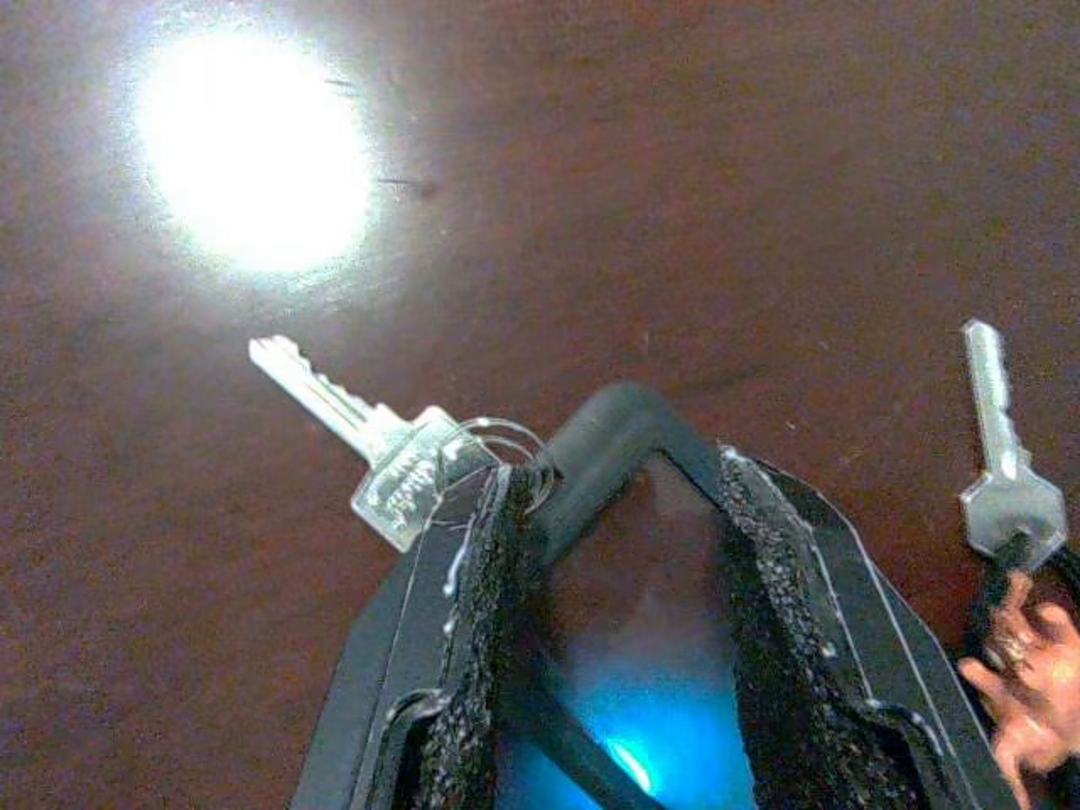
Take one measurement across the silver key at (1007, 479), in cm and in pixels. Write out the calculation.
Real span ≈ 4.8 cm
Edge pixels: (978, 321), (1025, 570)
Span in pixels = √((1025 - 978)² + (570 - 321)²) = 253 px
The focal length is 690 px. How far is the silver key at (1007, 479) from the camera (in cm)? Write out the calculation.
Depth = focal length · real span / span in pixels = 690 · 4.8 / 253 = 13.1 cm
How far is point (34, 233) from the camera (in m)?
0.113
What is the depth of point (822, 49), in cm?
13.9
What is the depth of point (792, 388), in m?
0.127
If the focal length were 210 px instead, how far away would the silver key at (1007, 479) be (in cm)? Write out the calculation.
Depth = focal length · real span / span in pixels = 210 · 4.8 / 253 = 4.0 cm
